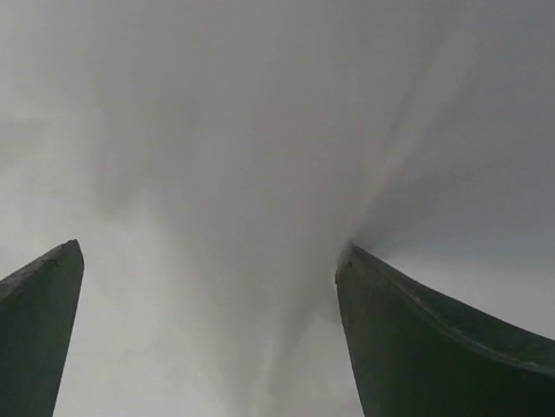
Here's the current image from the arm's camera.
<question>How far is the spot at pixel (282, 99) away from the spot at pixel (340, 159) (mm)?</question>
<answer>Approx. 23 millimetres</answer>
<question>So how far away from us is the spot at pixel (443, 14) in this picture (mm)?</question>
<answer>Approx. 114 millimetres</answer>
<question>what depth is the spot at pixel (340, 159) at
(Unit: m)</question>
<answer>Approx. 0.139 metres</answer>
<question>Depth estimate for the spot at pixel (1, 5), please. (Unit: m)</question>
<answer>Approx. 0.137 metres</answer>
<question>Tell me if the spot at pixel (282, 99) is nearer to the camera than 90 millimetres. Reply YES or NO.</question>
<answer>NO</answer>
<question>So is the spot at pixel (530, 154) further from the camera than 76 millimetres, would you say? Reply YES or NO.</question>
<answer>YES</answer>
